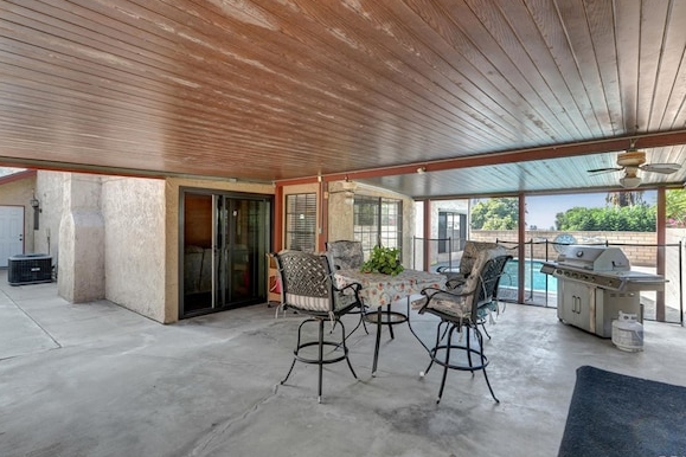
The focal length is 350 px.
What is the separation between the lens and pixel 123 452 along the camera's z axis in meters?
2.38

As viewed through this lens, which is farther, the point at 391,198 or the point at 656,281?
the point at 391,198

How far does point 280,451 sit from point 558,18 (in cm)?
291

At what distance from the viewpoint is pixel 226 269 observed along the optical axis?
20.5 feet

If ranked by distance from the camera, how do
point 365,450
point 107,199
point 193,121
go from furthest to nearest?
point 107,199, point 193,121, point 365,450

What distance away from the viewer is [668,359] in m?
3.85

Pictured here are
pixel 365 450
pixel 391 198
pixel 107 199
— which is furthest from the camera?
pixel 391 198

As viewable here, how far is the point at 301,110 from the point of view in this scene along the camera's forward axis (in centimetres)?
269

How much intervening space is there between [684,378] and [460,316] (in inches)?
99.8

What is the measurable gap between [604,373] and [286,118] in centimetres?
273

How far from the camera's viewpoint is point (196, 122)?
3.00 meters

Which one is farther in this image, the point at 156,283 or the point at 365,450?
the point at 156,283

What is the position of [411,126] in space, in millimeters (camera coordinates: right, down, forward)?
(620, -921, 3058)

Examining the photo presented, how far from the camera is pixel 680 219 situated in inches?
356

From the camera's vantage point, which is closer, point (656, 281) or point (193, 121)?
point (193, 121)

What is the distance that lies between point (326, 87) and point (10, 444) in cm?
326

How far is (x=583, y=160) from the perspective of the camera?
430 cm

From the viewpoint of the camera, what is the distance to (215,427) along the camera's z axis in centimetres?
264

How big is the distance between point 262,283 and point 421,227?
5.20m

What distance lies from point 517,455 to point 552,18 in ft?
8.44

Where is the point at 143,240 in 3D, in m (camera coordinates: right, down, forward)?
(-3.28, 0.20, 5.82)

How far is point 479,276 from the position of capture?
112 inches

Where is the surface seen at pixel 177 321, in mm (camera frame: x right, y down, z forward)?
(-2580, 1447, 5521)
